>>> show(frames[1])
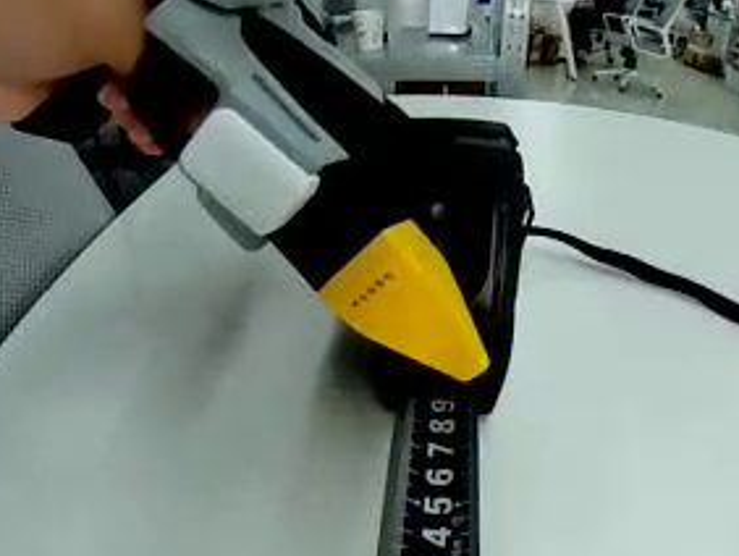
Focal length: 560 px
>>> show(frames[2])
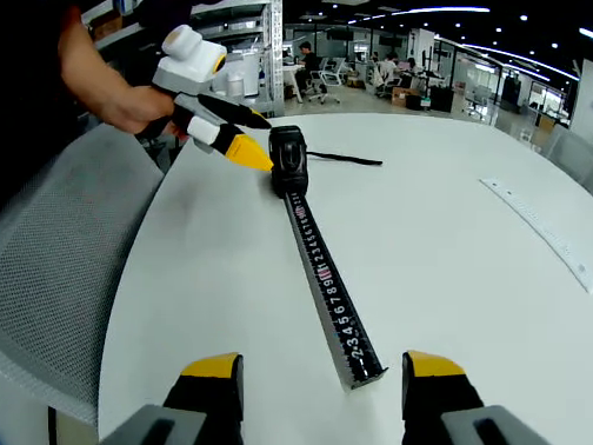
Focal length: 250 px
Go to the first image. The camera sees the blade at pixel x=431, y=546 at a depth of 0.13 m.
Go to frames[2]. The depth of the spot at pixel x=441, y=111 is 3.95 m.
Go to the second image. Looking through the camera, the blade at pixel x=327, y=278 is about 0.21 m away.
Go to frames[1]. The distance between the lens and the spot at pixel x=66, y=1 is 0.12 m.
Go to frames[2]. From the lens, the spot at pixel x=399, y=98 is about 4.00 m away.
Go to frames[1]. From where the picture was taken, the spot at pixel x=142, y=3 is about 0.13 m away.
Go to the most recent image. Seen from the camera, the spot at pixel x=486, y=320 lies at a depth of 0.17 m.
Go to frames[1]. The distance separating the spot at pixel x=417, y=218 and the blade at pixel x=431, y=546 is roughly 0.09 m.
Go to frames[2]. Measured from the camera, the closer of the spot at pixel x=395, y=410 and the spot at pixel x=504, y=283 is the spot at pixel x=395, y=410.
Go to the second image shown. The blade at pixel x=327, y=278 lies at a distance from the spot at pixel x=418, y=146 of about 0.42 m.
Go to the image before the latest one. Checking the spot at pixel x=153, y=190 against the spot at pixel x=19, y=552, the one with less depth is the spot at pixel x=19, y=552.
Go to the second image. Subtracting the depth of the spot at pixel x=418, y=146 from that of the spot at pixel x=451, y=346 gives -0.33 m.
